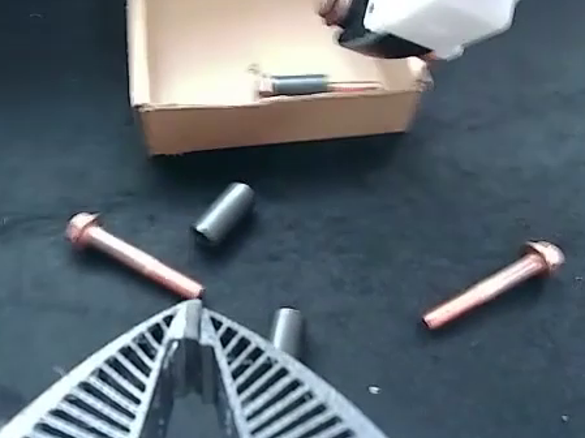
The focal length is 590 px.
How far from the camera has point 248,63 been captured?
1.228ft

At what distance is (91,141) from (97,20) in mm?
108

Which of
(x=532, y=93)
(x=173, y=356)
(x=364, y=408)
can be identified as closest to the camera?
(x=173, y=356)

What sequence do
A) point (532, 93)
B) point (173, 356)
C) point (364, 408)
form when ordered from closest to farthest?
point (173, 356), point (364, 408), point (532, 93)

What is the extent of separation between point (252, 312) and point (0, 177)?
6.05 inches

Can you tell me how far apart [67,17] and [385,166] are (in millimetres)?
231

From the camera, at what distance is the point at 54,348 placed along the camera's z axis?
26.0 centimetres

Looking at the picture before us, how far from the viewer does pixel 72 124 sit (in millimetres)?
337

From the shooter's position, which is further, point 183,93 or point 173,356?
point 183,93

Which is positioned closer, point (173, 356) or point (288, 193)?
point (173, 356)

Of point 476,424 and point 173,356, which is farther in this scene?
point 476,424

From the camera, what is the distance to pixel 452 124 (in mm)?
371

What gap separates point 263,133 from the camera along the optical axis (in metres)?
0.340

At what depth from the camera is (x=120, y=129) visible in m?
0.341

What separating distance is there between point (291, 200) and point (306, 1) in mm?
159

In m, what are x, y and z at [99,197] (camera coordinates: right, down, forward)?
(-0.103, -0.012, 0.312)

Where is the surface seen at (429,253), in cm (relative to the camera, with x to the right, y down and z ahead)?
(7.2, 1.8, 32.0)

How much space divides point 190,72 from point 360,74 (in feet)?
0.345

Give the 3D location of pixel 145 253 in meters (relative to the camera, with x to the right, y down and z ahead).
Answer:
(-0.075, 0.018, 0.298)

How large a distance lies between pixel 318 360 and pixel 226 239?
0.079 metres

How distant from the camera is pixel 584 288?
31.9cm

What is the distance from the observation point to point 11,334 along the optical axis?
26.1 centimetres

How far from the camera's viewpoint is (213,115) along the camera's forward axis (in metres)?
0.318
